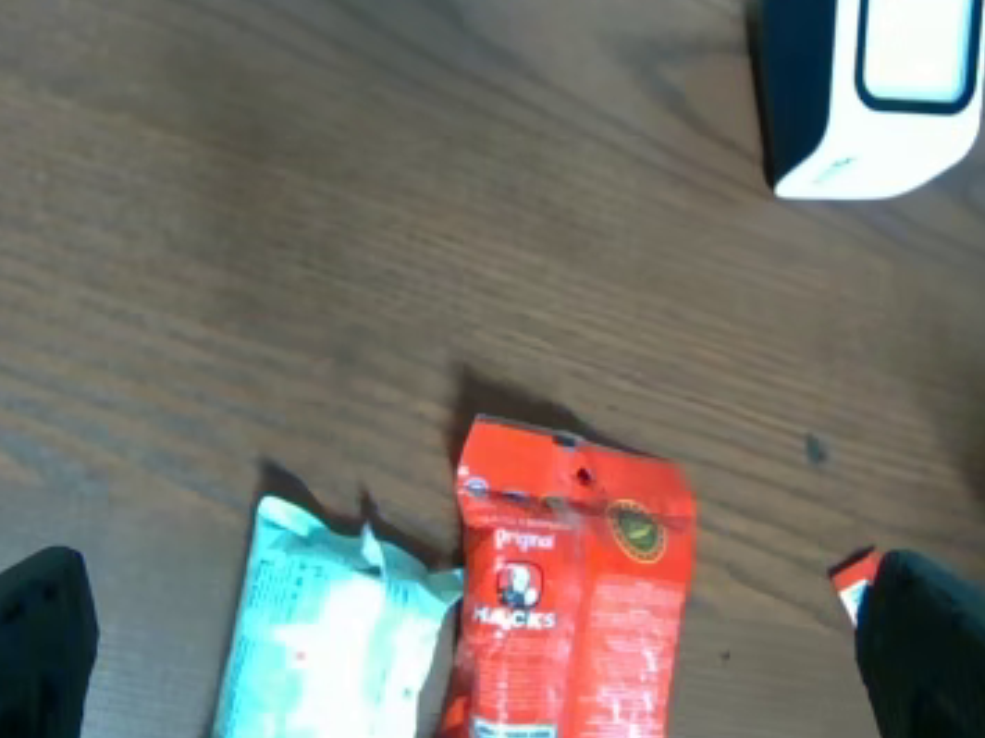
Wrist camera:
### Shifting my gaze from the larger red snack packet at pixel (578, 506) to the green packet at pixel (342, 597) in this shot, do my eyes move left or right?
left

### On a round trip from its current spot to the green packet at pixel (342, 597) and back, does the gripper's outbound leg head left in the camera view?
yes

